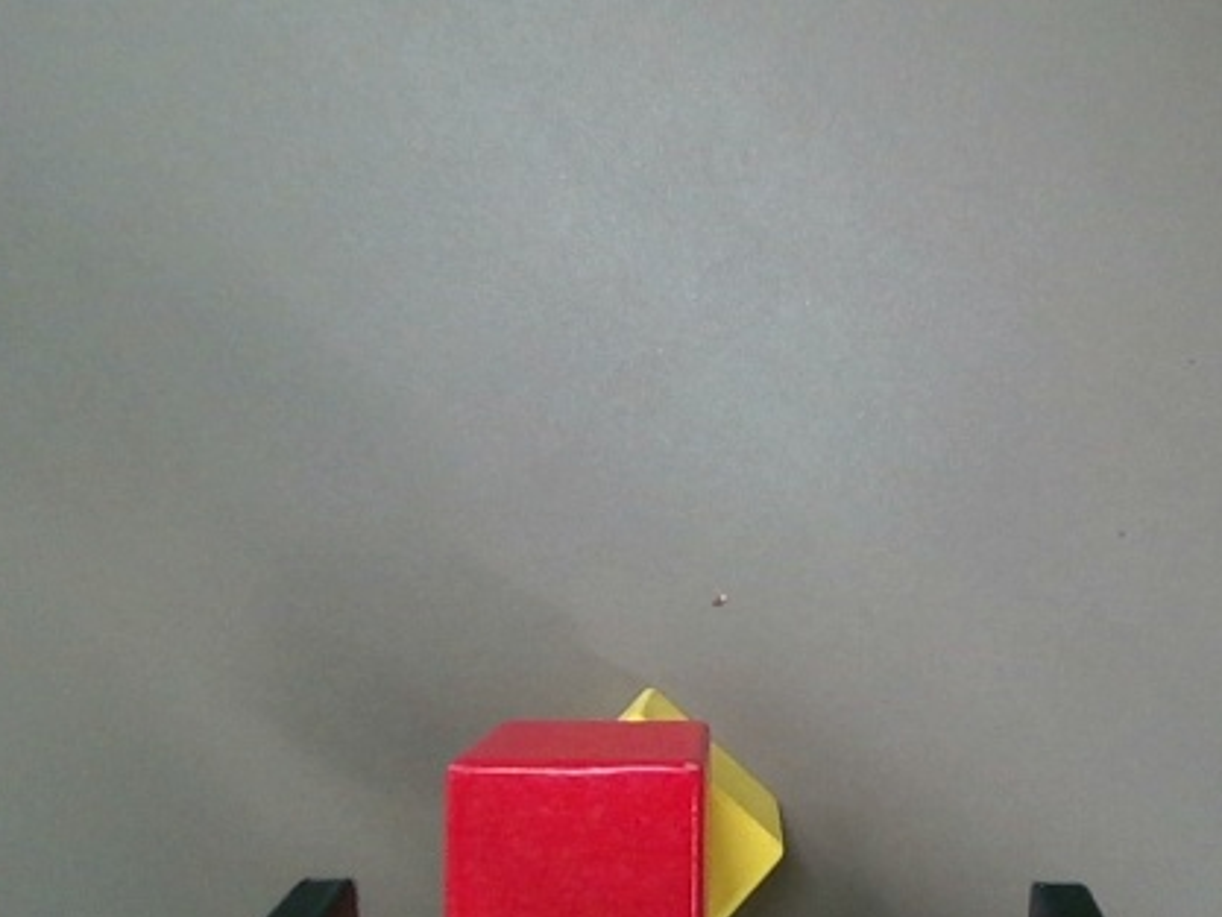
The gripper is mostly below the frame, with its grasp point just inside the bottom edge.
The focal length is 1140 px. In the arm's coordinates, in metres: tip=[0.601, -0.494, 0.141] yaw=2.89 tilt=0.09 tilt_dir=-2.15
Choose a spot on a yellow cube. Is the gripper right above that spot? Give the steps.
Yellow cube: pixel (748, 824)
Spot straight below the gripper: (706, 806)
Offset right in the image ≈ 0.008 m
Offset up in the image ≈ -0.020 m
Image right, in the arm's axes = (cos(yaw), sin(yaw)) = (cos(2.89), sin(2.89)) = (-0.969, 0.249)
Image up, in the arm's axes = (-sin(yaw), cos(yaw)) = (-0.249, -0.969)
Move = offset right × image right + offset up × image up = 0.008 × (-0.969, 0.249) + (-0.020) × (-0.249, -0.969) = (-0.003, 0.021) m
Goal = tip + move = (0.601, -0.494) + (-0.003, 0.021) = (0.598, -0.473) m
Distance to move = √((-0.003)² + 0.021²) = 0.021 m
Lined up (within 0.02 m)? 0.021 ≥ 0.02, so no
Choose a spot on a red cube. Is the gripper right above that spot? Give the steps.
Red cube: pixel (575, 871)
Spot straight below the gripper: (706, 806)
Offset right in the image ≈ -0.025 m
Offset up in the image ≈ -0.011 m
Image right, in the arm's axes = (cos(yaw), sin(yaw)) = (cos(2.89), sin(2.89)) = (-0.969, 0.249)
Image up, in the arm's axes = (-sin(yaw), cos(yaw)) = (-0.249, -0.969)
Move = offset right × image right + offset up × image up = -0.025 × (-0.969, 0.249) + (-0.011) × (-0.249, -0.969) = (0.027, 0.004) m
Goal = tip + move = (0.601, -0.494) + (0.027, 0.004) = (0.628, -0.490) m
Distance to move = √(0.027² + 0.004²) = 0.027 m
Lined up (within 0.02 m)? 0.027 ≥ 0.02, so no
